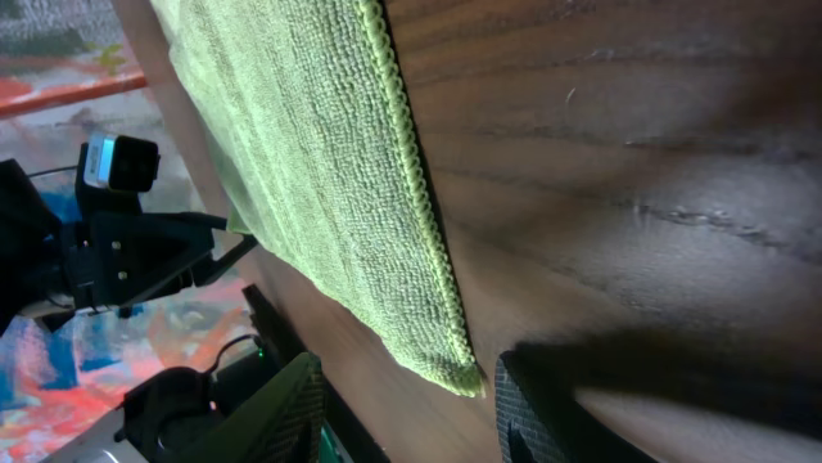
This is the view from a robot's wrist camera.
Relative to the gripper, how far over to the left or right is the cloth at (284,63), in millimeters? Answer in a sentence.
Laterally, the cloth at (284,63) lies away from the gripper tips by 37 millimetres left.
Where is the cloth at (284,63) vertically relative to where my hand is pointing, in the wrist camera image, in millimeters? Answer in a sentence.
In the tool frame, the cloth at (284,63)'s up/down displacement from the approach line is 65 millimetres up.
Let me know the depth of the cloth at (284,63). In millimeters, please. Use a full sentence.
The distance between the camera and the cloth at (284,63) comes out to 123 millimetres.
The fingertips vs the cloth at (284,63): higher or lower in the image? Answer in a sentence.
In the image, the fingertips appear lower than the cloth at (284,63).
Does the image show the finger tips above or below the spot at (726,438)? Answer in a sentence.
In the image, the finger tips are above the spot at (726,438).
